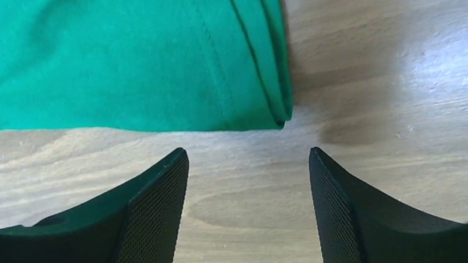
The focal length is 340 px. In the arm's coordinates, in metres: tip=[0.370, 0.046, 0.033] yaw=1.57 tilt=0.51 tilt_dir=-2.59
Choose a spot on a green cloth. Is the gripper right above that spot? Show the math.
Green cloth: at (130, 11)
Spot straight below the gripper: (259, 134)
Gap right in the image ~ -0.058 m
Gap up in the image ~ 0.057 m
Image right, in the arm's axes = (cos(yaw), sin(yaw)) = (cos(1.57), sin(1.57)) = (0.001, 1.000)
Image up, in the arm's axes = (-sin(yaw), cos(yaw)) = (-1.000, 0.001)
Move = gap right * image right + gap up * image up = -0.058 * (0.001, 1.000) + 0.057 * (-1.000, 0.001) = (-0.057, -0.058) m
Goal = tip + move = (0.370, 0.046) + (-0.057, -0.058) = (0.313, -0.012) m
Distance to move = sqrt((-0.057)**2 + (-0.058)**2) = 0.081 m
Lined up (within 0.02 m)? 0.081 >= 0.02, so no
